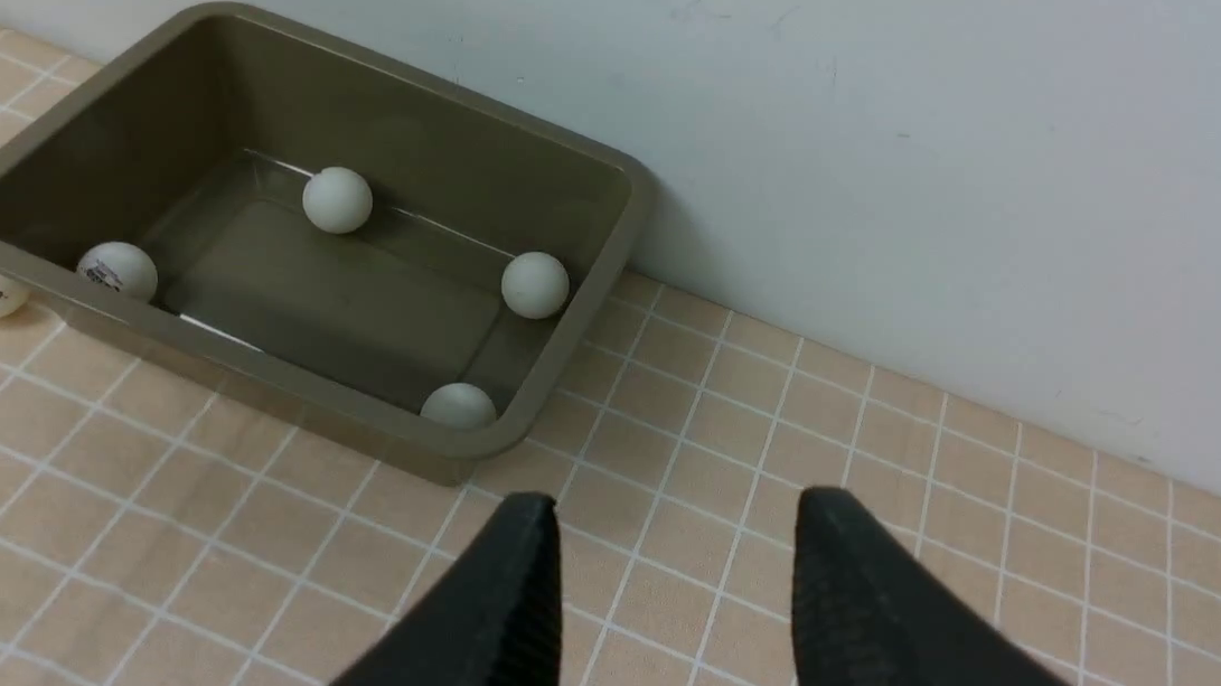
the ball at (338, 191) width across ... 40 mm
